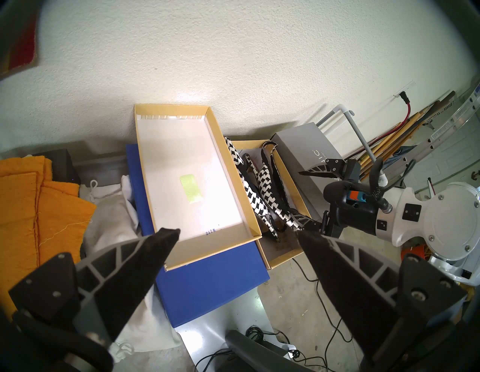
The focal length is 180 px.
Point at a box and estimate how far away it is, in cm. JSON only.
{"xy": [194, 187], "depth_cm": 31.1}
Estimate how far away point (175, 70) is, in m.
0.274
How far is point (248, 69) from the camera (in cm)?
32.8
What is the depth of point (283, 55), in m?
0.321
